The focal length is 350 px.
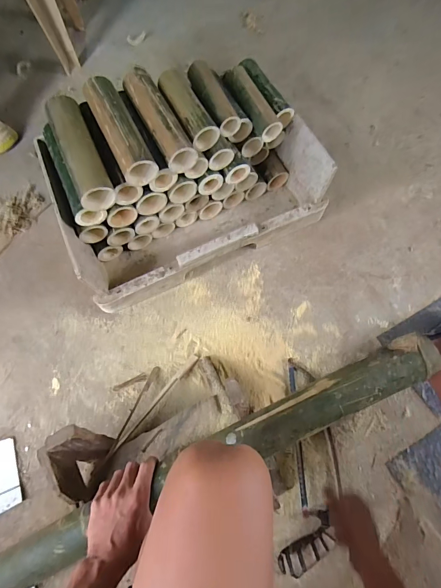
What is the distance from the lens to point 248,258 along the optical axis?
0.886 metres

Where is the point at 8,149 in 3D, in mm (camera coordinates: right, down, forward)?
(-608, -415, 1005)

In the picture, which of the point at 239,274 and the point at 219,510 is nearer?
the point at 219,510

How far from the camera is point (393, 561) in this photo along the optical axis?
644 mm

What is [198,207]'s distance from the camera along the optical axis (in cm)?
86.0

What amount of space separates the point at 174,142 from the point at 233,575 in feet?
2.130

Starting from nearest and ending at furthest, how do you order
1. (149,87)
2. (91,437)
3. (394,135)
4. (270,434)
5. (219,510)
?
(219,510) → (270,434) → (91,437) → (149,87) → (394,135)

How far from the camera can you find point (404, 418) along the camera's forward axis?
29.64 inches

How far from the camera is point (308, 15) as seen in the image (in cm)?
127.0

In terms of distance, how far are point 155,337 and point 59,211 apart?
33.9cm

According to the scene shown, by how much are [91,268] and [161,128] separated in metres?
0.314

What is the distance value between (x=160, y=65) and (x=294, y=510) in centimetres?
133.7

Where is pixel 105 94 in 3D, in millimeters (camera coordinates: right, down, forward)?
(-226, -394, 689)

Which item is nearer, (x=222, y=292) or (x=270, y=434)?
(x=270, y=434)

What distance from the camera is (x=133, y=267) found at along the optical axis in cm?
88.1

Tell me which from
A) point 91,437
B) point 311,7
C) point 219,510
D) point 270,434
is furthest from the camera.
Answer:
point 311,7

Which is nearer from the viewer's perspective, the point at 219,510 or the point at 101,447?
the point at 219,510

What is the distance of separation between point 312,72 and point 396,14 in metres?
0.484

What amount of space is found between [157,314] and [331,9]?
1.314 meters

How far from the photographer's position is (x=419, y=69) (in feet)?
3.816

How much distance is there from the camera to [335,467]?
2.327ft

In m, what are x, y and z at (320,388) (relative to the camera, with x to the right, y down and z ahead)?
(0.154, 0.145, 0.540)

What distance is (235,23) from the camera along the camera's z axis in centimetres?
124.6
